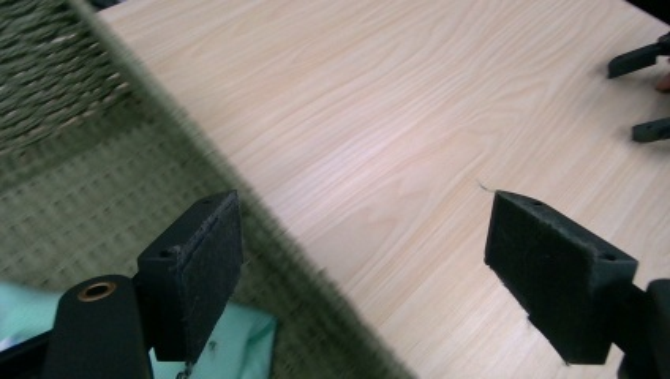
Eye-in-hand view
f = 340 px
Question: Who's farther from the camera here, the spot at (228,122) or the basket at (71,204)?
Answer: the spot at (228,122)

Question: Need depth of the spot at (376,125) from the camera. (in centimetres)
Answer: 31.5 cm

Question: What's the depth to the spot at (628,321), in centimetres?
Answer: 6.3 cm

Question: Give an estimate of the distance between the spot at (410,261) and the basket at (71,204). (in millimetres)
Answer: 256 mm

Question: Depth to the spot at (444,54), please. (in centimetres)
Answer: 36.8 cm

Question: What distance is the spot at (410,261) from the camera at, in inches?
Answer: 10.3 in

